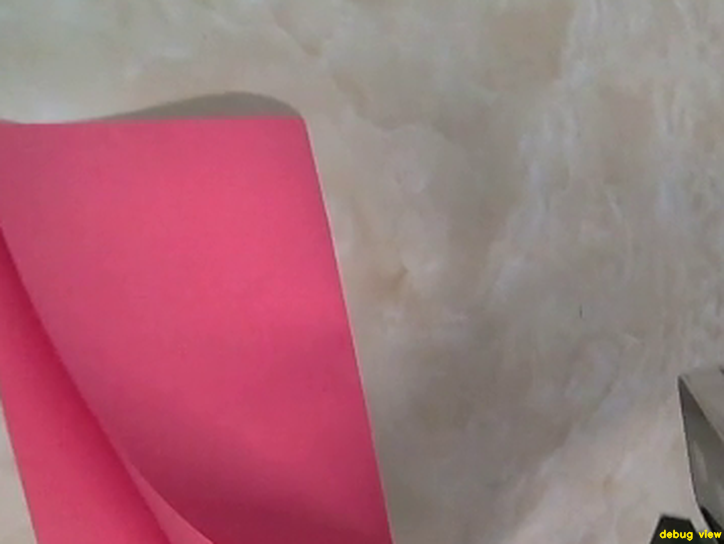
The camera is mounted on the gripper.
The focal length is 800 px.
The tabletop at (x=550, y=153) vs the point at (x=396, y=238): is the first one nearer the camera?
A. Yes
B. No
B.
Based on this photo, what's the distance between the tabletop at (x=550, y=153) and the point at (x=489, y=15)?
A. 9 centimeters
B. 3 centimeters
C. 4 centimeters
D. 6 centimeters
D.
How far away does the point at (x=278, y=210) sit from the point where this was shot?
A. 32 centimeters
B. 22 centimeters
B.
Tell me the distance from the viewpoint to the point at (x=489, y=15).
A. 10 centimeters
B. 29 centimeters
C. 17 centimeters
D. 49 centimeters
B.
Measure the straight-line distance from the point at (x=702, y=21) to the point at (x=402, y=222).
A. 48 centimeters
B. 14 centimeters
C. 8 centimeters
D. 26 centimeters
D.
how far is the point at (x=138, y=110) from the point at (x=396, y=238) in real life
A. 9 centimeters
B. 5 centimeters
A.
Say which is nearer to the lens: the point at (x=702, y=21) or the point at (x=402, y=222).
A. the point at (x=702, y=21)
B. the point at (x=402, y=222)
B.
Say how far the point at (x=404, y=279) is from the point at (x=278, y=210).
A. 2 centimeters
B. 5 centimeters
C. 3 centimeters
B.
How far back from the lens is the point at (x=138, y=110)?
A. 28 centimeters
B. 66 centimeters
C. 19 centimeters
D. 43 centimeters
C.
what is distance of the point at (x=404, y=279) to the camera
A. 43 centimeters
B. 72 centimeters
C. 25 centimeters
C.
